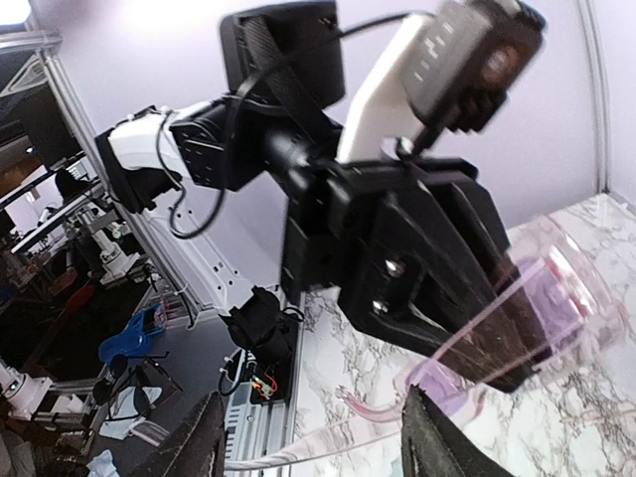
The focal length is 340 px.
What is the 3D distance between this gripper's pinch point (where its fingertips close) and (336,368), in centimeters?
44.7

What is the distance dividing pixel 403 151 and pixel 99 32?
674mm

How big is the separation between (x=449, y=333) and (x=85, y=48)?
2.479 ft

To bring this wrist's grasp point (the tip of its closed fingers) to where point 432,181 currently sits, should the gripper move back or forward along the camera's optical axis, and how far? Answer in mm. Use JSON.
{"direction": "forward", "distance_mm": 36}

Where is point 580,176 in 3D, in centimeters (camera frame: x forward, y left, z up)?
(59.8, -61.0, 13.4)

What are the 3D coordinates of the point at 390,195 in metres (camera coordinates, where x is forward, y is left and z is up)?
(0.116, -0.028, 0.014)

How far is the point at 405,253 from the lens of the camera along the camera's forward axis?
117 mm

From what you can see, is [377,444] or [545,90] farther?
[545,90]

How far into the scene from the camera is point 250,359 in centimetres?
60.3

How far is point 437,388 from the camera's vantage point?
0.11 m

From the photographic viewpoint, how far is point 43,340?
7.693 ft

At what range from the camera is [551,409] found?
1.001ft

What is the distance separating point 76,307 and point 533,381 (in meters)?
2.91

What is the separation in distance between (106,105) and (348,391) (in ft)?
2.24

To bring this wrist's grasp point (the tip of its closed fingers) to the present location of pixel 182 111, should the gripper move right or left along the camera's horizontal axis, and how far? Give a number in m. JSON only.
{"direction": "left", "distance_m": 0.123}

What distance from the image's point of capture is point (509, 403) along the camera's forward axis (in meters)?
0.34

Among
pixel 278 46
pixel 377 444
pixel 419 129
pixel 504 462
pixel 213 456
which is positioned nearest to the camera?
pixel 213 456

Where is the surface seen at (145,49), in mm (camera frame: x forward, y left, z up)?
(521, 304, 345)

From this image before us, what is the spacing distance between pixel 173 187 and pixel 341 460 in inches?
16.69

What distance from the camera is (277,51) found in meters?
0.15

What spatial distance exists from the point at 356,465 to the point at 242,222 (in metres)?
0.50

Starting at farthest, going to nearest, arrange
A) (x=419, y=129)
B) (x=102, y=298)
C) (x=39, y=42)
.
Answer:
(x=102, y=298), (x=39, y=42), (x=419, y=129)

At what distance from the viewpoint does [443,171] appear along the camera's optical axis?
0.15 metres

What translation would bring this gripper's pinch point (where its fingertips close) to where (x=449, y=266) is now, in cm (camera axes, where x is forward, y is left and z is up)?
(1.2, -4.4, 4.2)

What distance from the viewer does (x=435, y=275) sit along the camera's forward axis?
11.0 cm

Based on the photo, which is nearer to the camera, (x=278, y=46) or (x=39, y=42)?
(x=278, y=46)

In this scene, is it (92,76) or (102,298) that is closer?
(92,76)
